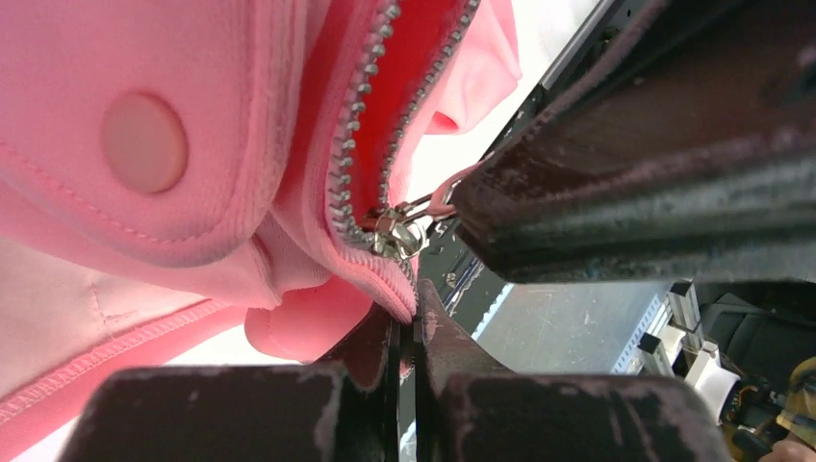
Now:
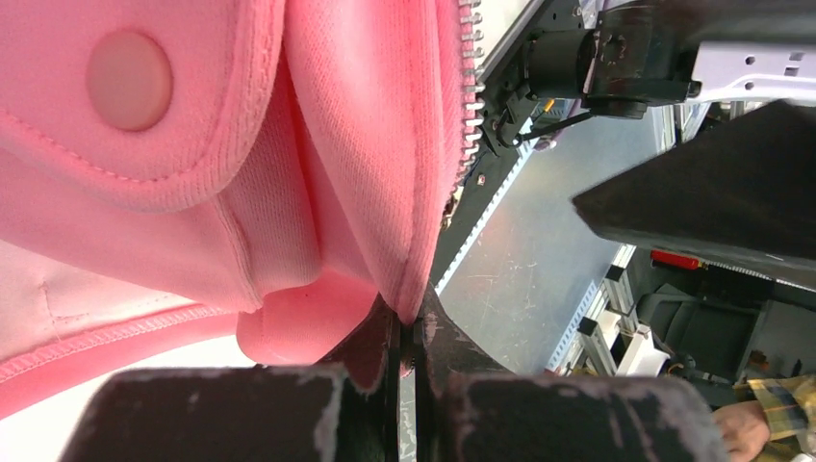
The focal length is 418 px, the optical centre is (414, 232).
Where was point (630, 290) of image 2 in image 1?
[697, 304]
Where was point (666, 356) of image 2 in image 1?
[736, 377]
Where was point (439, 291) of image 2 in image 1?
[496, 306]
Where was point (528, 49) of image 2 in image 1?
[601, 47]
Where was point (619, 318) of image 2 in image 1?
[683, 334]
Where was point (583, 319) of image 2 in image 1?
[644, 335]
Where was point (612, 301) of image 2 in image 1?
[676, 316]
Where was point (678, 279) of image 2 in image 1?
[742, 288]
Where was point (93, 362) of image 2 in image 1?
hidden
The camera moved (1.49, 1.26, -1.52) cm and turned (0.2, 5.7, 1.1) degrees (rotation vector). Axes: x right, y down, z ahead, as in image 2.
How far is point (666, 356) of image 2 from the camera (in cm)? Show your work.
Same point in image 1: (736, 377)
Lens distortion: small
With the camera's turn undone = (736, 377) rotated by (-0.2, -5.7, -1.1) degrees = (677, 363)
Shift in x = 677 - 666 = 11 px
Pixels from centre = 677 - 414 = 263 px
Depth = (focal length · move right - pixels from centre · move ahead) / shift = (418 · 1.49 - 263 · (-1.52)) / 11 = (622.82 - (-399.76)) / 11 = 1022.58 / 11 = 93.0 cm
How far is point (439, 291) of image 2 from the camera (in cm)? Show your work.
Same point in image 1: (496, 306)
Lens distortion: small
With the camera's turn undone = (496, 306) rotated by (-0.2, -5.7, -1.1) degrees = (455, 305)
Shift in x = 455 - 439 = 16 px
Pixels from centre = 455 - 414 = 41 px
Depth = (focal length · move right - pixels from centre · move ahead) / shift = (418 · 1.49 - 41 · (-1.52)) / 16 = (622.82 - (-62.32)) / 16 = 685.14 / 16 = 42.8 cm
